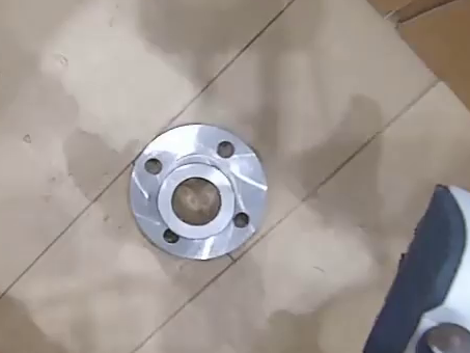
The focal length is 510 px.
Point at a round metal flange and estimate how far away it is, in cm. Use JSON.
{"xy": [197, 182], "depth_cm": 21.0}
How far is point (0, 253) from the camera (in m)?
0.221
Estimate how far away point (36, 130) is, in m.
0.209
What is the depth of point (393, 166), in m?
0.209
